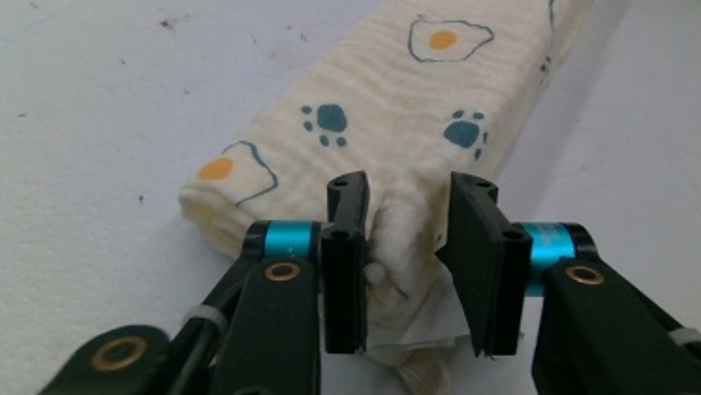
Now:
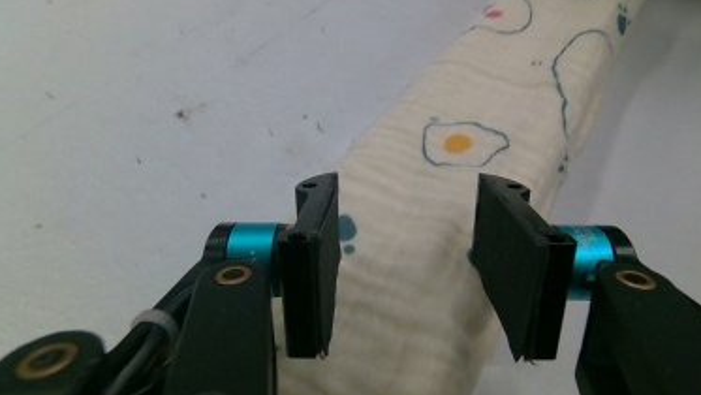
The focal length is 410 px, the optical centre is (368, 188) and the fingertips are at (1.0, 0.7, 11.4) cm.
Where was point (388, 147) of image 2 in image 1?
[375, 40]
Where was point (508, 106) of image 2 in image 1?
[495, 4]
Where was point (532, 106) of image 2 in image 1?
[519, 2]
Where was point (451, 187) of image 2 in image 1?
[434, 83]
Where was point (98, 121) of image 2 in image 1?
[83, 28]
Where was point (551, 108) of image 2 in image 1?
[539, 2]
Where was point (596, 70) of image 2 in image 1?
out of view
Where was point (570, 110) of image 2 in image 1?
[558, 4]
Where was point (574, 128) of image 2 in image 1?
[561, 23]
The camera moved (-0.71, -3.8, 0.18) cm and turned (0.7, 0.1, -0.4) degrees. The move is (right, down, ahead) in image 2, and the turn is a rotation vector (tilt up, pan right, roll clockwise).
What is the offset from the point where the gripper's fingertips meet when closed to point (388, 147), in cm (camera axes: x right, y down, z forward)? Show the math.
Same point in image 1: (375, 40)
Lens distortion: small
Corrected for the turn = (375, 40) rotated by (-0.7, -0.1, 0.4) degrees = (375, 46)
Disparity in y = 46 - 147 = -101 px
Pixels from centre = 46 - 188 = -142 px
Depth = (focal length * move down - pixels from centre * move ahead) / disparity = (410 * (-3.8) - (-142) * 0.18) / (-101) = (-1558 - (-25.56)) / (-101) = -1532.44 / (-101) = 15.2 cm
Right of the camera = (x - centre x) * depth / focal length = (388 - 368) * 15.2 / 410 = 0.7 cm
Down from the camera = (y - centre y) * depth / focal length = (147 - 188) * 15.2 / 410 = -1.5 cm
Offset = (right, down, depth) - fingertips = (0.7, -1.5, 15.2) - (1.0, 0.7, 11.4) = (-0.3, -2.2, 3.8) cm
Is that point where the fingertips would close? no
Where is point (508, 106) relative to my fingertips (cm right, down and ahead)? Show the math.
Same point in image 1: (495, 4)
Lens distortion: small
Corrected for the turn = (495, 4) rotated by (-0.7, -0.1, 0.4) degrees = (495, 11)
Disparity in y = 11 - 106 = -95 px
Pixels from centre = 11 - 188 = -177 px
Depth = (focal length * move down - pixels from centre * move ahead) / disparity = (410 * (-3.8) - (-177) * 0.18) / (-95) = (-1558 - (-31.86)) / (-95) = -1526.14 / (-95) = 16.1 cm
Right of the camera = (x - centre x) * depth / focal length = (508 - 368) * 16.1 / 410 = 5.5 cm
Down from the camera = (y - centre y) * depth / focal length = (106 - 188) * 16.1 / 410 = -3.2 cm
Offset = (right, down, depth) - fingertips = (5.5, -3.2, 16.1) - (1.0, 0.7, 11.4) = (4.5, -3.9, 4.7) cm
Is that point where the fingertips would close? no
